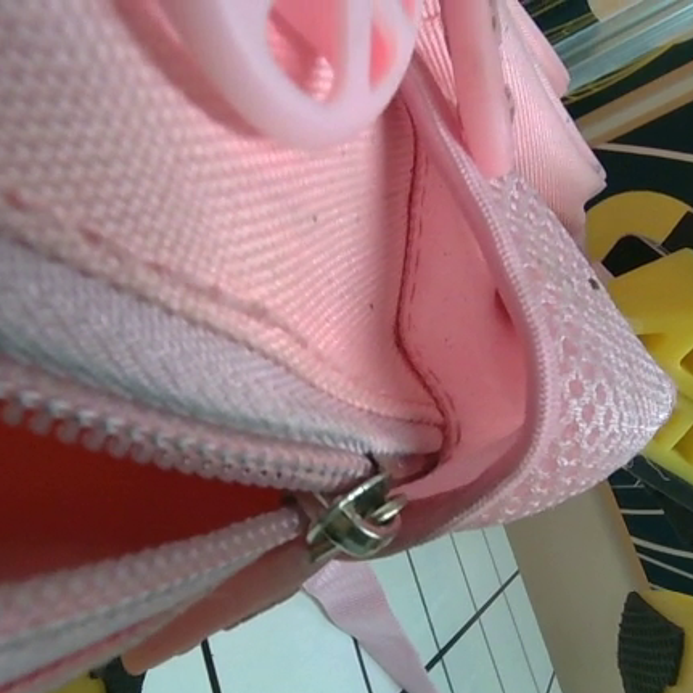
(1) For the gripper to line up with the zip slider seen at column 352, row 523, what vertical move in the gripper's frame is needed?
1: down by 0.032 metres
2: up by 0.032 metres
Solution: 2
